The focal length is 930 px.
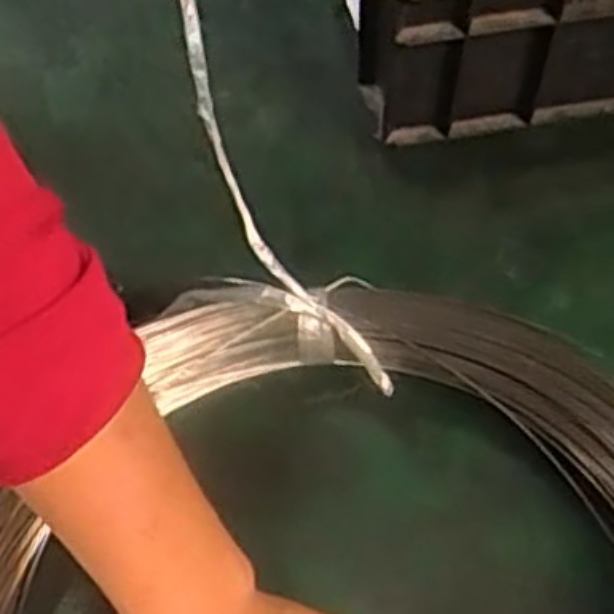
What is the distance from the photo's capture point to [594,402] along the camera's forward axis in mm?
421

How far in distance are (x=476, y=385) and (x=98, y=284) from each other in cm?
21.5

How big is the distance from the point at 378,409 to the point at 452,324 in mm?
70

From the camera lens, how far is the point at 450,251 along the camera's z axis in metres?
0.54

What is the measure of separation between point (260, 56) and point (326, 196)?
120mm

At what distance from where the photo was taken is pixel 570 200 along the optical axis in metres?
0.56

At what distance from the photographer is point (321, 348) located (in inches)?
18.03

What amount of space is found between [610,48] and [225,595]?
0.38 metres

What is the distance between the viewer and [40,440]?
0.28m

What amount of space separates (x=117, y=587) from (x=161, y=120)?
0.34m

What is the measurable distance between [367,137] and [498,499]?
0.24 meters

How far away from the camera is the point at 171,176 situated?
571mm

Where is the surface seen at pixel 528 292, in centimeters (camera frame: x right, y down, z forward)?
(12.6, -0.7, 52.3)

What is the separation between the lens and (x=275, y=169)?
0.58 meters

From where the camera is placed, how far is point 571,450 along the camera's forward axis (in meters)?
0.43

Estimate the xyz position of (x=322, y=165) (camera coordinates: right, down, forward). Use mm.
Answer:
(11, -84, 577)

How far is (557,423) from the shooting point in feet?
1.42

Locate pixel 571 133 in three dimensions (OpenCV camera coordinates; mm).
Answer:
(163, -105, 577)
